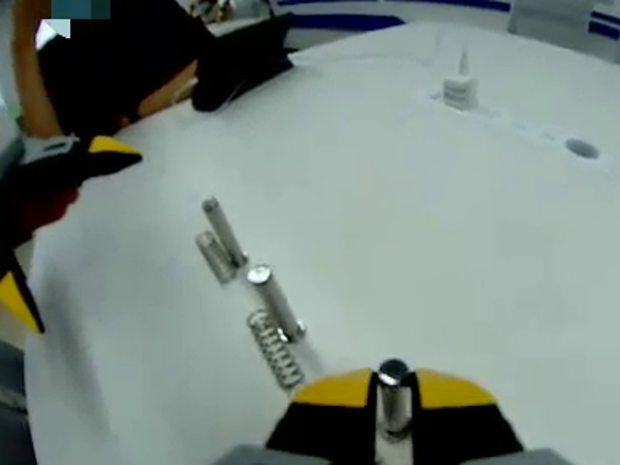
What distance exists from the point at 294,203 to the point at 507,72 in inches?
17.98

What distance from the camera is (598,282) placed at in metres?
0.161

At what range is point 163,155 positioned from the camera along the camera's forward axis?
446 mm

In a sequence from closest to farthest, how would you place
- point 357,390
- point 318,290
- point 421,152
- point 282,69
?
point 357,390 → point 318,290 → point 421,152 → point 282,69

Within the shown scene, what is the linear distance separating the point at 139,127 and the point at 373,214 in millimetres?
556

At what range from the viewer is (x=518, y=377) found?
0.141 m

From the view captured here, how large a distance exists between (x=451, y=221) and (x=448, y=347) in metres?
0.105

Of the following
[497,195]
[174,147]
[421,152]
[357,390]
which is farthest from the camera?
[174,147]

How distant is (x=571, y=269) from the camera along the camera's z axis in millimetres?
175

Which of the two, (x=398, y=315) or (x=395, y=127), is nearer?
(x=398, y=315)

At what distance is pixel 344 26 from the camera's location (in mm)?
2871

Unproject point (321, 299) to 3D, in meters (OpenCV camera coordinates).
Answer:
(0.007, 0.043, 0.213)

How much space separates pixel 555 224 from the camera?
8.15 inches

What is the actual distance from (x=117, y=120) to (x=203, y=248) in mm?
553

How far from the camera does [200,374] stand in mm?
191

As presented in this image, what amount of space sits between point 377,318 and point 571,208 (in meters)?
0.185

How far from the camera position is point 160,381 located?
19.2 cm

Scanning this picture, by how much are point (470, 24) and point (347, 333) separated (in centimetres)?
236.4

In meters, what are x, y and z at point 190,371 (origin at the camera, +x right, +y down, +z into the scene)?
(-0.080, 0.087, 0.194)

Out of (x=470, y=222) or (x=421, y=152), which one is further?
(x=421, y=152)

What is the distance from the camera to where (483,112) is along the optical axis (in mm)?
356

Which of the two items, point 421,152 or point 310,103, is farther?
point 310,103

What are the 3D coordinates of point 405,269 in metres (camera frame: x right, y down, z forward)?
(0.062, 0.025, 0.215)
